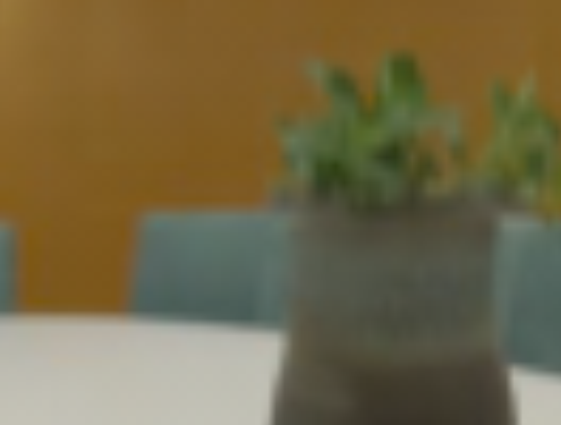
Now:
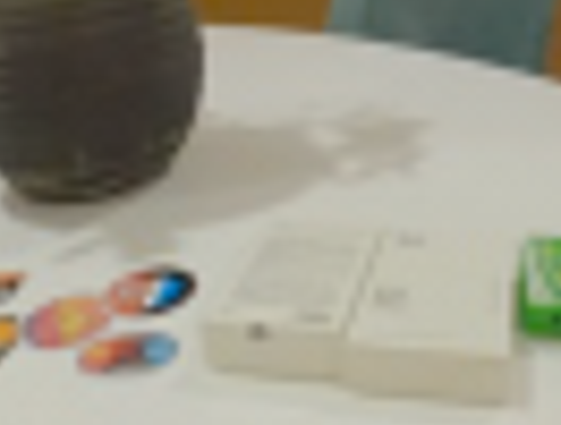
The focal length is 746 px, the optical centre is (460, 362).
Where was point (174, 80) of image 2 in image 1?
out of view
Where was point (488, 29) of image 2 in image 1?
out of view
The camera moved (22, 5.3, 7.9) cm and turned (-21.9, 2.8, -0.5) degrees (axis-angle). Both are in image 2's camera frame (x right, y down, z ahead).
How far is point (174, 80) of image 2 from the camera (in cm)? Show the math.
In image 1: out of view, so can't triangulate
Depth by eye ≈ 49.3 cm
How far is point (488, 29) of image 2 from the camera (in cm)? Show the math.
In image 1: out of view, so can't triangulate
Depth by eye ≈ 124.0 cm
